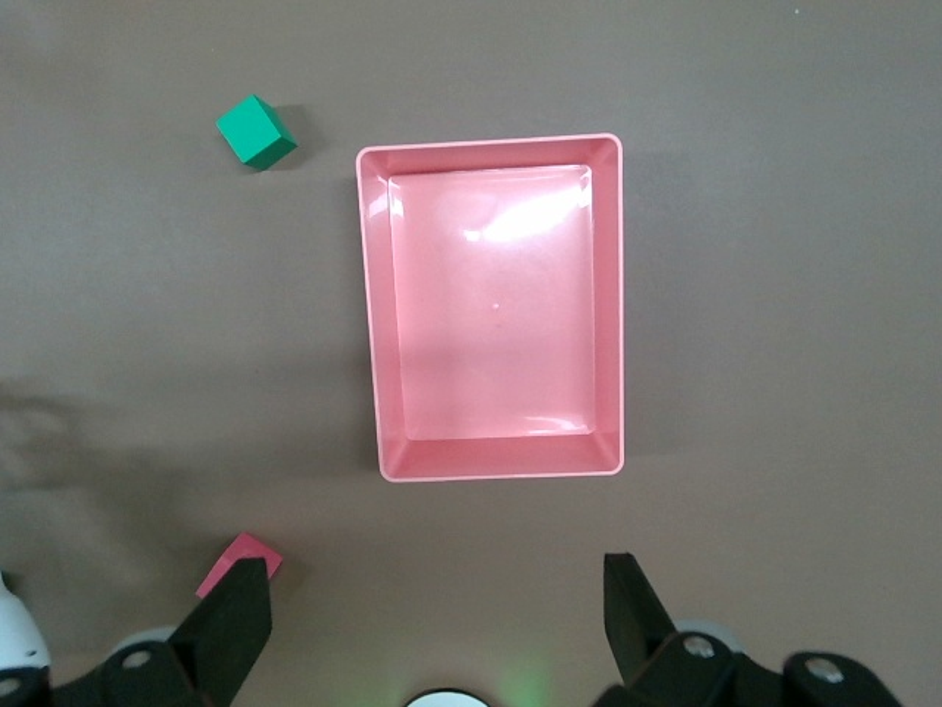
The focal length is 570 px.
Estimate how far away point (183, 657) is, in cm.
11.1
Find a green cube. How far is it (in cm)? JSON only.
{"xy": [255, 133], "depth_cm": 56.3}
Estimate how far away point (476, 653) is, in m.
0.708
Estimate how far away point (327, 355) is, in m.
0.650
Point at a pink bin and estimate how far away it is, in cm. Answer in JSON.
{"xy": [502, 145], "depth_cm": 52.0}
